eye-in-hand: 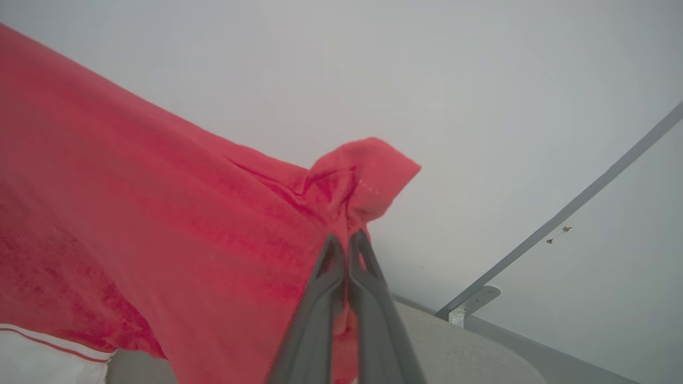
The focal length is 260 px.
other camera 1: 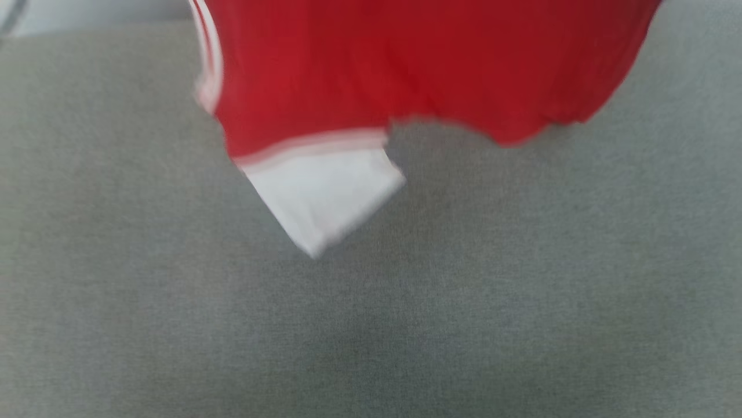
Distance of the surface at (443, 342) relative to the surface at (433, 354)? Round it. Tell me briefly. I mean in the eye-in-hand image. I get 0.03 m.
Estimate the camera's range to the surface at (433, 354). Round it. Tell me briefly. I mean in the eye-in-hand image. Its depth is about 0.36 m.
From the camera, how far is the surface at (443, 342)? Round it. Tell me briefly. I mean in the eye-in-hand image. Around 0.38 m.
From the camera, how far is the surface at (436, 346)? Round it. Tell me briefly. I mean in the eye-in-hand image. It's roughly 0.37 m from the lens.
